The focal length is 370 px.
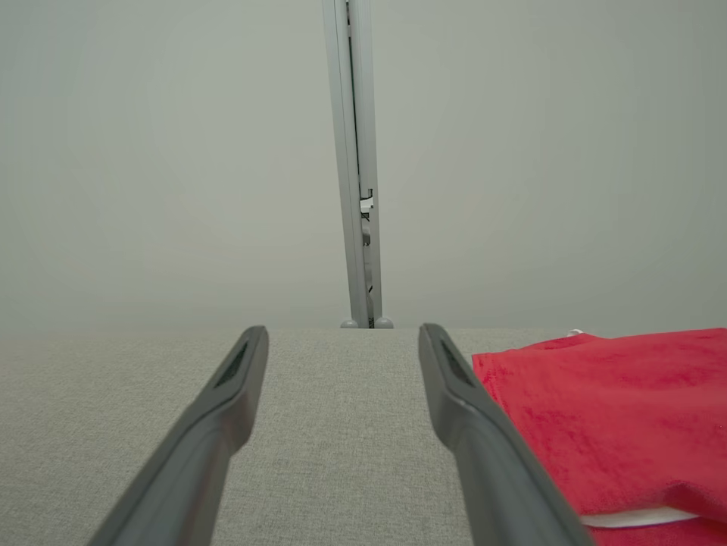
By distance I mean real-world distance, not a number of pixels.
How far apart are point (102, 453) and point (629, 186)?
0.790m

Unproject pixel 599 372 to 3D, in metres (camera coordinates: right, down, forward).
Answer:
(0.160, 0.068, 0.264)

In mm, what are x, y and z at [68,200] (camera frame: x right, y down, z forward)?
(-605, -148, 716)

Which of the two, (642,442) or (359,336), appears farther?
(359,336)

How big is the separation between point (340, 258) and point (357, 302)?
0.326 feet

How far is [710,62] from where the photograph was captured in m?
0.554

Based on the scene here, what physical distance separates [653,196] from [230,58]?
74.2cm

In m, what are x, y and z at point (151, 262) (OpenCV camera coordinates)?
(-0.445, -0.021, 0.756)

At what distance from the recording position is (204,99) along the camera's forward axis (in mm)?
640

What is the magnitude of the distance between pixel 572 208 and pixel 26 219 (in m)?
1.077

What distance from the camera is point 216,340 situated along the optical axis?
18.21 inches

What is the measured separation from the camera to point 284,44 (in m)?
0.604

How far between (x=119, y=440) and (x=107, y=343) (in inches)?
9.73

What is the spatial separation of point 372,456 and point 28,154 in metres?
0.877

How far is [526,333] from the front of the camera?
1.460 ft

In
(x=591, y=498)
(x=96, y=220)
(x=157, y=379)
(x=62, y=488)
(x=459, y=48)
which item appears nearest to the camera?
(x=591, y=498)

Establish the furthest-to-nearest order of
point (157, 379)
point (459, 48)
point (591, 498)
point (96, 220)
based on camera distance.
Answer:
point (96, 220) > point (459, 48) > point (157, 379) > point (591, 498)

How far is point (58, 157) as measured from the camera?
2.247 ft

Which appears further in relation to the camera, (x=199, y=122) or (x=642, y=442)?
(x=199, y=122)

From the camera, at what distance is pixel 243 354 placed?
0.094 metres

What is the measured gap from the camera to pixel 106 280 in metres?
0.776

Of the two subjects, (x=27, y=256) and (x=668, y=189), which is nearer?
(x=668, y=189)

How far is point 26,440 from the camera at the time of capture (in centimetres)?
29.6
